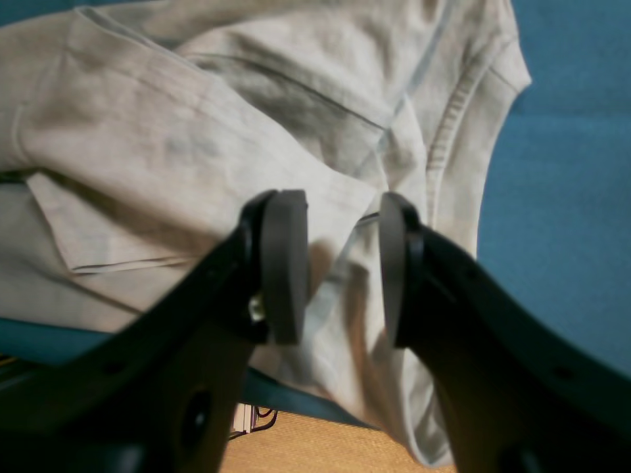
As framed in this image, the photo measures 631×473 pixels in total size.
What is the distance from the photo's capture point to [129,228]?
0.194 m

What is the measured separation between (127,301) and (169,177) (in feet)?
0.248

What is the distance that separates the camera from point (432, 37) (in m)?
0.160

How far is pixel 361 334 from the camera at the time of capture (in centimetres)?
16.4

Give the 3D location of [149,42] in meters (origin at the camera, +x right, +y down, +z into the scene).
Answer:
(-0.076, -0.089, 0.170)

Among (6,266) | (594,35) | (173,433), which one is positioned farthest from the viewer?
(6,266)

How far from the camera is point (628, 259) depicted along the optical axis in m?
0.156

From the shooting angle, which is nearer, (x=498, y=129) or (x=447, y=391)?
(x=447, y=391)

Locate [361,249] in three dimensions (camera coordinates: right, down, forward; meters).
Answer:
(0.021, 0.006, 0.161)

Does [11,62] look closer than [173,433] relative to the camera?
No

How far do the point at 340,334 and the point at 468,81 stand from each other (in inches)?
5.13

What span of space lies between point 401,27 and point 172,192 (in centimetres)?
12.7

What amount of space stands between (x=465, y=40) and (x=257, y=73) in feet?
0.312

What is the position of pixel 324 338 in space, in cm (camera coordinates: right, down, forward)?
(0.5, 4.9, 17.2)

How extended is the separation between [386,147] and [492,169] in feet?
0.172

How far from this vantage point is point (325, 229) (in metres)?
0.153

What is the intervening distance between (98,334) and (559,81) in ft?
0.882

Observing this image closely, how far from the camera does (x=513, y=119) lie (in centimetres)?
16.3

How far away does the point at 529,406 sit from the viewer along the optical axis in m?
0.052

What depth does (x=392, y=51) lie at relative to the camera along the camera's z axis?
6.17 inches

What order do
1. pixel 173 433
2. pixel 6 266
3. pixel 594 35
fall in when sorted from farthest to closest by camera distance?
pixel 6 266 > pixel 594 35 > pixel 173 433

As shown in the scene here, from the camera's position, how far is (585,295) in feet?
0.523

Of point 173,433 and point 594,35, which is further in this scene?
point 594,35
